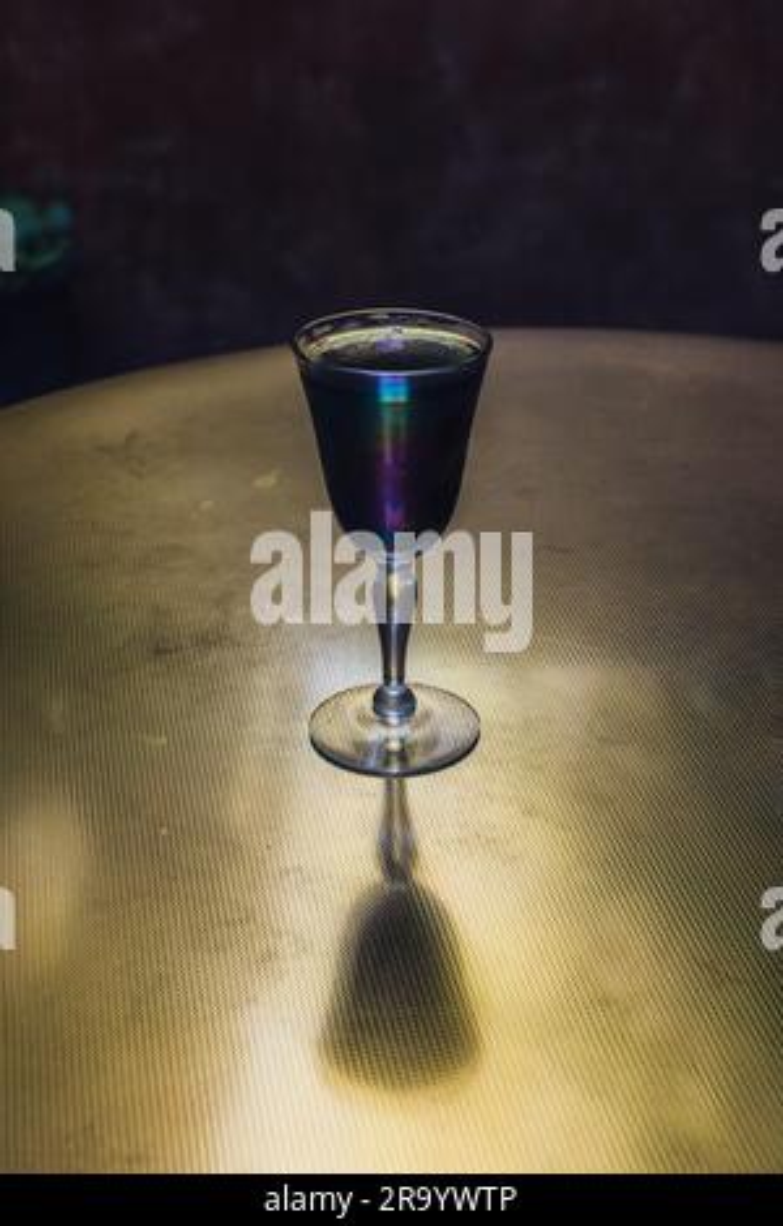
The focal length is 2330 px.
Estimate the camera's range to the wine glass. Roughly is fine. Spell it out.
=> Thirty-one inches
How far does the glass stem lie from the point of view of this shot? Roughly is fine. Spell it out.
=> Thirty-three inches
Please identify which of pixel (520, 569) and pixel (713, 888) is nearest the camera.
=> Pixel (713, 888)
How far is it from the glass stem at (395, 635) over to pixel (713, 888)? Roughly is fine. Spell it out.
=> Six inches
I wonder if pixel (181, 421) is further away from the camera than the glass base.
=> Yes
What's the straight distance from the wine glass at (392, 496) over to the glass base at (395, 744)? Roughly is fine. Spell it out.
=> Three inches
What's the z-distance of pixel (108, 429) from the camera? Roughly is fine. Spell it out.
=> Forty-four inches
